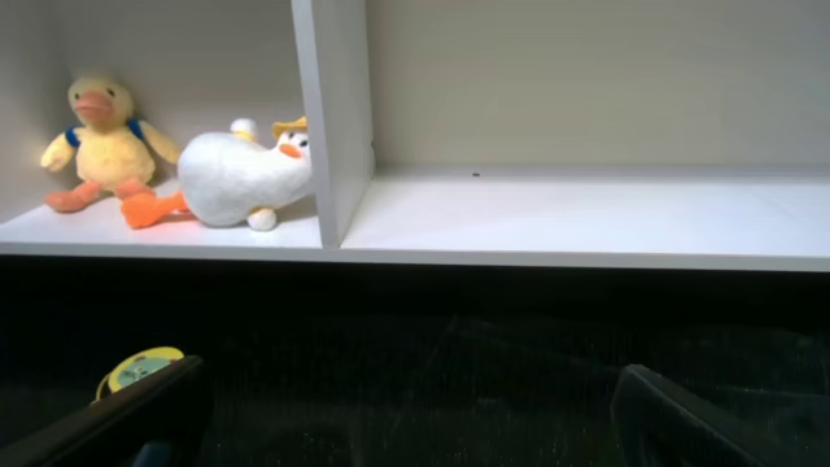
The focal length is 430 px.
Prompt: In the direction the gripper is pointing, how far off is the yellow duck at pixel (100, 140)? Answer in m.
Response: 0.316 m.

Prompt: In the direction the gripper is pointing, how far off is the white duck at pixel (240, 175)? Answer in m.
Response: 0.241 m.

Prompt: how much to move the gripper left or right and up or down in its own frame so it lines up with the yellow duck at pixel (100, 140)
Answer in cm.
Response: Left: 30.2 cm; down: 3.4 cm.

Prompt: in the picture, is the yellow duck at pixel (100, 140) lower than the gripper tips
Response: No.

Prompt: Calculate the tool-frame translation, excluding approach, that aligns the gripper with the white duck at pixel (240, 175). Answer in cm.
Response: Left: 14.0 cm; down: 4.1 cm.

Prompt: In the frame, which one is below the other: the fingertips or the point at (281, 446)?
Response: The point at (281, 446).

